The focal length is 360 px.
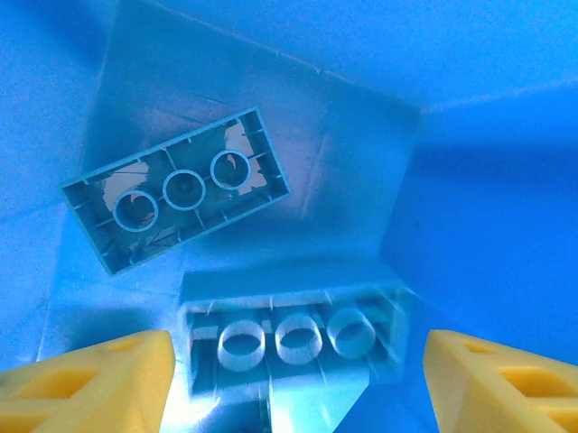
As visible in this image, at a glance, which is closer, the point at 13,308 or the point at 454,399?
the point at 454,399

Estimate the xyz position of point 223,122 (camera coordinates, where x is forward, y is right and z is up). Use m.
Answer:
(0.119, -0.023, 0.032)

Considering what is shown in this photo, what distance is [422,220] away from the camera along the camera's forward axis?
0.450 feet

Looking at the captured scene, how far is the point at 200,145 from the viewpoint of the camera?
4.87 inches

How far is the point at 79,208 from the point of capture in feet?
0.372

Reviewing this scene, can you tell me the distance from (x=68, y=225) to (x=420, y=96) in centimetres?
13.8

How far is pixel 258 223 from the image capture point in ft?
0.461

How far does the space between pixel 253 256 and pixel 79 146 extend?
0.073 meters

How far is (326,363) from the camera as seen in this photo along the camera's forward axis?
0.120m

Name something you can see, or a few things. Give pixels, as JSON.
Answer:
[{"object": "light blue brick", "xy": [293, 338]}]

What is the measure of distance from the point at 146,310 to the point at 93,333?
0.067 ft

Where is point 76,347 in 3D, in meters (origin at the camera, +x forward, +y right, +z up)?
(0.130, -0.081, -0.049)

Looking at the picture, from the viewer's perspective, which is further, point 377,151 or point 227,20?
point 377,151

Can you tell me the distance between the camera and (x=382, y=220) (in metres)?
0.154

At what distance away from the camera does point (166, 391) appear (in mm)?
90

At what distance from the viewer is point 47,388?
68mm

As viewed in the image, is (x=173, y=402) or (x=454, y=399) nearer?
(x=454, y=399)

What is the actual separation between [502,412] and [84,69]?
0.462ft
